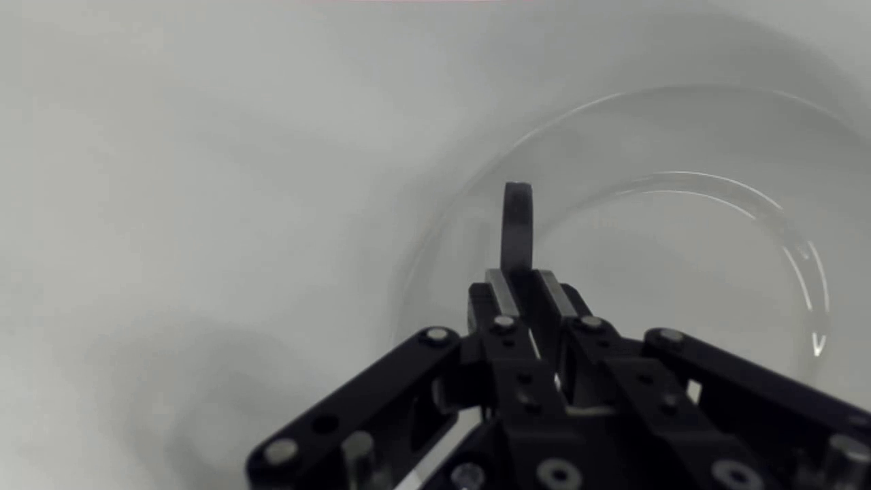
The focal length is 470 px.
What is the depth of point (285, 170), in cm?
21.4
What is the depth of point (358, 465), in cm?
8.4
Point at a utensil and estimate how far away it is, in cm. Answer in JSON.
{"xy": [517, 224], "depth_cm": 17.1}
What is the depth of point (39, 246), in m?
0.218
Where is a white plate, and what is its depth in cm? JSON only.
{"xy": [680, 272], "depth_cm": 22.7}
